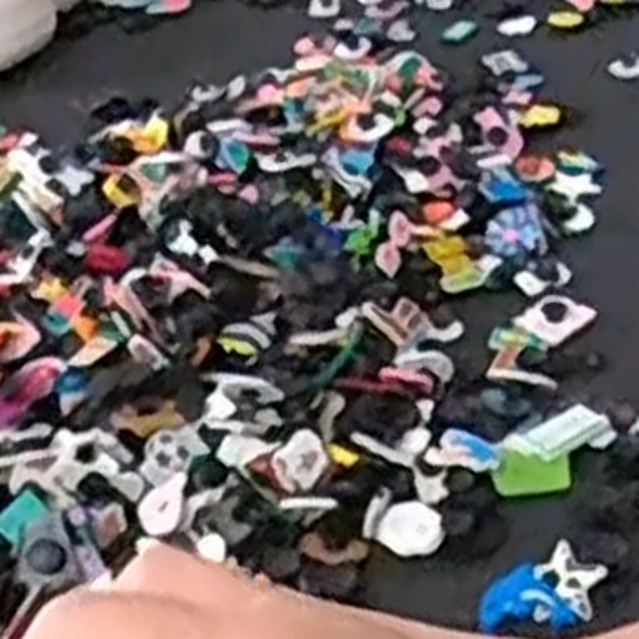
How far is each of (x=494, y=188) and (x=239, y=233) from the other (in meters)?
0.14

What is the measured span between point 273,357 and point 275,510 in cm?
9.7

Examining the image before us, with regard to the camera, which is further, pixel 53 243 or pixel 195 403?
pixel 53 243

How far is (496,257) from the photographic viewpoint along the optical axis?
658 millimetres

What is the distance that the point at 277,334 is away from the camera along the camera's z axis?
0.60m

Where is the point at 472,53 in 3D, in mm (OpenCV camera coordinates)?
(99, -172, 891)

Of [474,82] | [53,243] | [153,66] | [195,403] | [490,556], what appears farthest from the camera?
[153,66]

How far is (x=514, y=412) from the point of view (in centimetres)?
56.0

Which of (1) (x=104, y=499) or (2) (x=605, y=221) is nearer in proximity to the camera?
(1) (x=104, y=499)

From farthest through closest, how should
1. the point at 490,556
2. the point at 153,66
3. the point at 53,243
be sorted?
the point at 153,66
the point at 53,243
the point at 490,556

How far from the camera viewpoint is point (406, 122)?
0.76 meters

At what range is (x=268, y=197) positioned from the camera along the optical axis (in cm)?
64.7

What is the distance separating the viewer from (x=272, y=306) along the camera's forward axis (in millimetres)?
613

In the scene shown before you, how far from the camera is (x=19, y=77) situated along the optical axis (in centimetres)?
94.5

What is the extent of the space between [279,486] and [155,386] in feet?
0.26

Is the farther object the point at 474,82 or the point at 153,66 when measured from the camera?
the point at 153,66

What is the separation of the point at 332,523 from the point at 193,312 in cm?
14.3

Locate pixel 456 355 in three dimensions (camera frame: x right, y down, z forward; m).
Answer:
(0.058, 0.015, 0.596)

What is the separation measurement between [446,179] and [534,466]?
22.4 centimetres

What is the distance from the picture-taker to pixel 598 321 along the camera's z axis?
24.32 inches

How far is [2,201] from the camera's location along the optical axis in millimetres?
730

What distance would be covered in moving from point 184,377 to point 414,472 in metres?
0.11

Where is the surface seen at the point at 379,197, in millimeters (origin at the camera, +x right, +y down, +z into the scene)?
(29, -59, 676)
